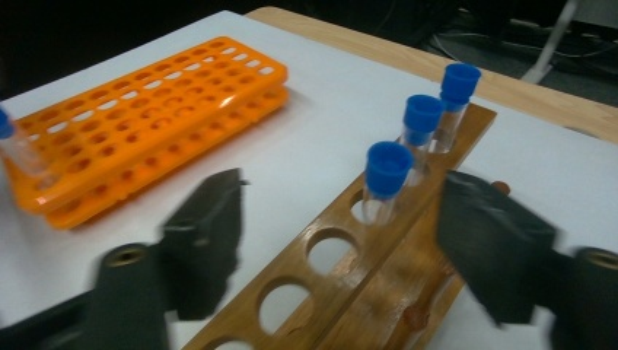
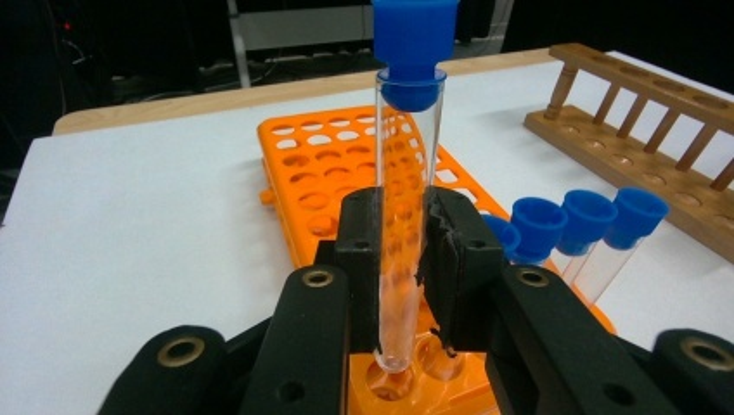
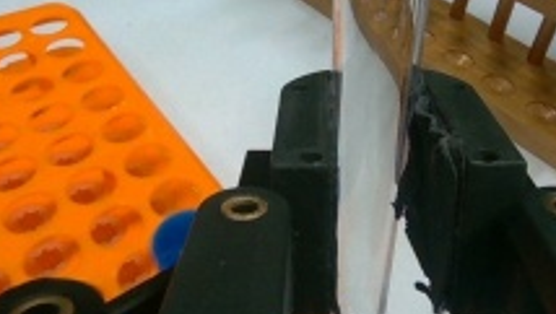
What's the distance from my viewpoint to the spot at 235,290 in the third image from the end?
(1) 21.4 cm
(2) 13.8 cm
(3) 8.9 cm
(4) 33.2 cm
1
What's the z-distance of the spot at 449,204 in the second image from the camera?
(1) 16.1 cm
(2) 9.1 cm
2
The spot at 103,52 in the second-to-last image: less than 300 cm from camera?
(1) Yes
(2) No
1
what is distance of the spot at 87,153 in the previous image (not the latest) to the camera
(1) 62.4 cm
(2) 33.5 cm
2
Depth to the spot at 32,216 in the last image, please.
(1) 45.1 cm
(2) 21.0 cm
2
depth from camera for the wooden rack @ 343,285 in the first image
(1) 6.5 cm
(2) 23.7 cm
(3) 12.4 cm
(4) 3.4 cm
3
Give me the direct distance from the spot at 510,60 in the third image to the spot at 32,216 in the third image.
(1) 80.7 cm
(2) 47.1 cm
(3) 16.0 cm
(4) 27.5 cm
4
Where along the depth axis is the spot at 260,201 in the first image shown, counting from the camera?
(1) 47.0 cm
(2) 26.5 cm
2
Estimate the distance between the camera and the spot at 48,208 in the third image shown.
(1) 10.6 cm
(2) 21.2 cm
2
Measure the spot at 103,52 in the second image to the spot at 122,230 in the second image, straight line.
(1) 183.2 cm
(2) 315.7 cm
1
